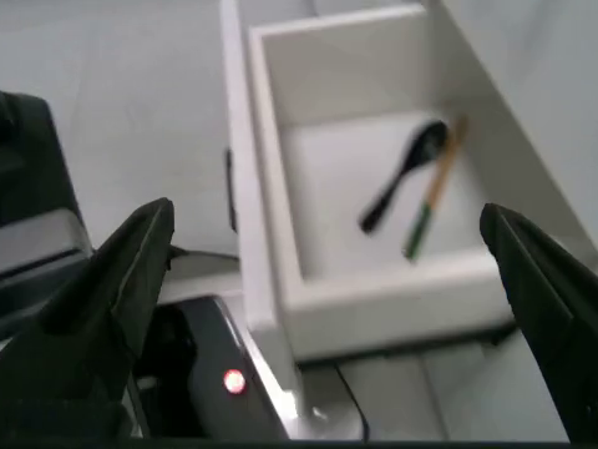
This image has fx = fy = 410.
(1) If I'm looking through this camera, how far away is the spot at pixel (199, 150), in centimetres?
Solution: I'd say 113.5 cm.
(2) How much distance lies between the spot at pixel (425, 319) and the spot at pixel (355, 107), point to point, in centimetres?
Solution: About 30.4 cm apart.
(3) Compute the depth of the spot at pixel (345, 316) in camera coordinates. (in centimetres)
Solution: The camera is 31.2 cm from the spot at pixel (345, 316).
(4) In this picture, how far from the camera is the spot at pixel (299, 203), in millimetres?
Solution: The camera is 494 mm from the spot at pixel (299, 203).
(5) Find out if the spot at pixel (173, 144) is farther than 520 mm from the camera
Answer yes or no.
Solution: Yes.
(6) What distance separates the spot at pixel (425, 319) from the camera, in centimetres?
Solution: The camera is 35.0 cm from the spot at pixel (425, 319).
